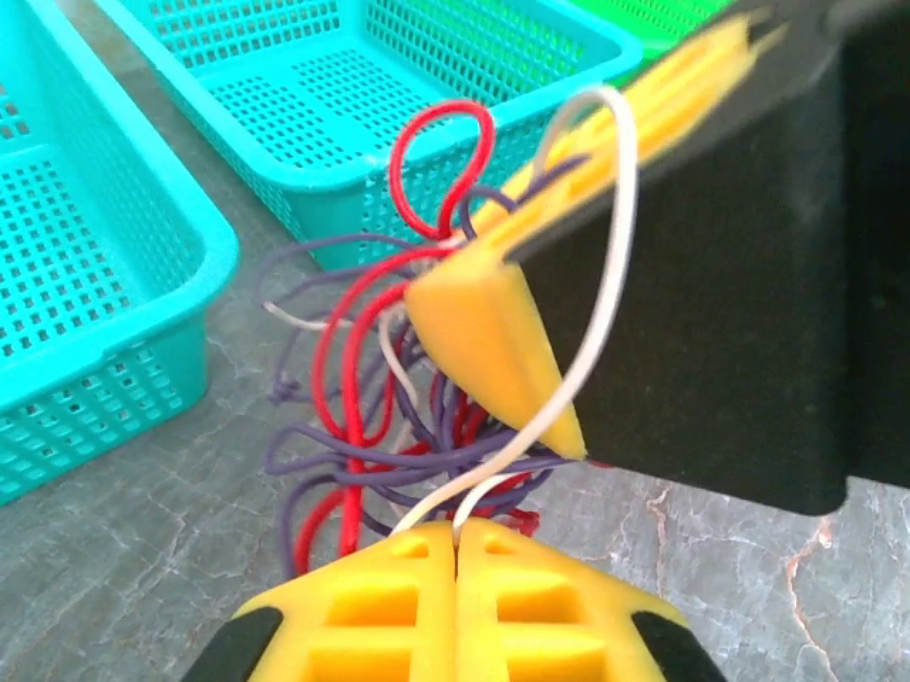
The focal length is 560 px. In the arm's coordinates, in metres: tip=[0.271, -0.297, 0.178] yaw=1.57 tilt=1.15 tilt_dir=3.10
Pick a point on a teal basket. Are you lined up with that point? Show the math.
Teal basket: at (118, 252)
Where the gripper would land, going straight down: below the picture
Gap right in the picture: about -0.202 m
Gap up in the picture: about 0.235 m
Picture right, in the arm's axes = (cos(yaw), sin(yaw)) = (cos(1.57), sin(1.57)) = (0.001, 1.000)
Picture up, in the arm's axes = (-sin(yaw), cos(yaw)) = (-1.000, 0.001)
Move = gap right * picture right + gap up * picture up = -0.202 * (0.001, 1.000) + 0.235 * (-1.000, 0.001) = (-0.235, -0.202) m
Goal = tip + move = (0.271, -0.297) + (-0.235, -0.202) = (0.036, -0.499) m
Length of the move = sqrt((-0.235)^2 + (-0.202)^2) = 0.310 m
Lined up (within 0.02 m)? 0.310 >= 0.02, so no
